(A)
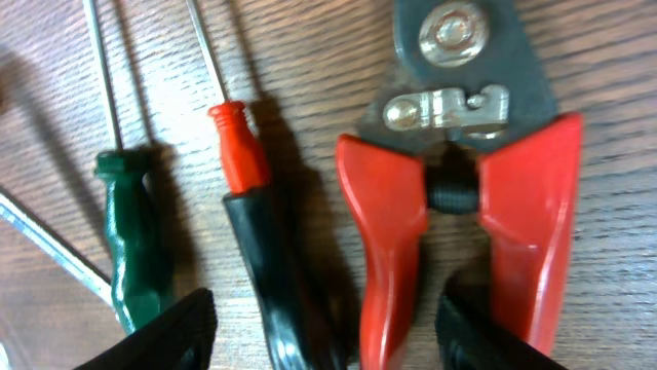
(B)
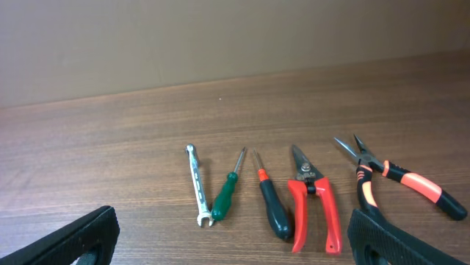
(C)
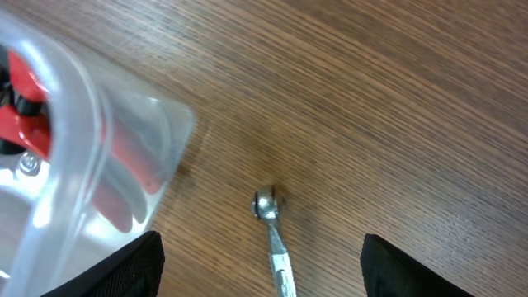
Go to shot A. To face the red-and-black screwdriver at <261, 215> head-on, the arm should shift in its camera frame up.
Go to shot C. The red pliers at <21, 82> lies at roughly 13.2 centimeters from the camera.
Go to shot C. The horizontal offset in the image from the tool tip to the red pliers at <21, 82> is 12.0 centimeters left.
